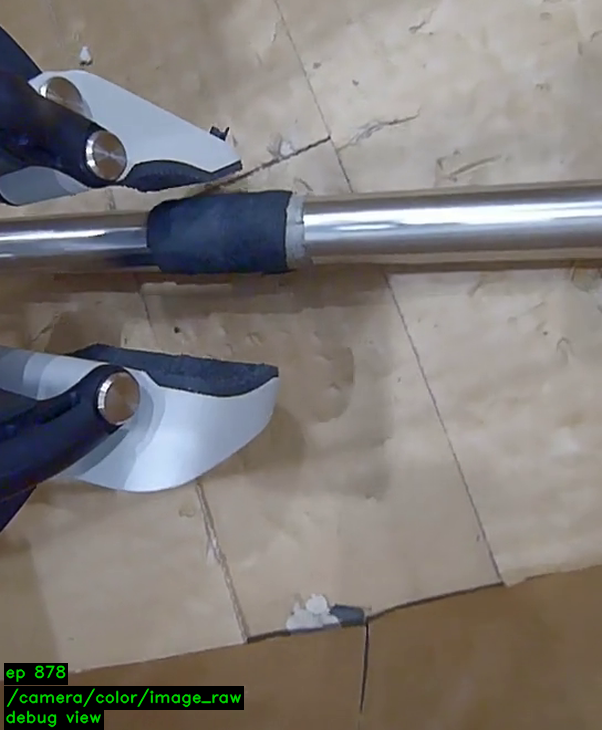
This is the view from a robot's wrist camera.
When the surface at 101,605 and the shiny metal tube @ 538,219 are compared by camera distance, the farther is the surface at 101,605.
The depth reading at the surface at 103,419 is 8.3 cm.
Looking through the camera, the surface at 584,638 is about 9.8 cm away.
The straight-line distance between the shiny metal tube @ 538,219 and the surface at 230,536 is 10.1 cm.
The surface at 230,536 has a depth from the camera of 13.7 cm.
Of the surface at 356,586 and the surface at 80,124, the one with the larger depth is the surface at 356,586.
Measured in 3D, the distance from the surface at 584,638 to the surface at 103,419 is 9.2 cm.
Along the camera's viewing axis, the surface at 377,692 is 10.2 cm out.
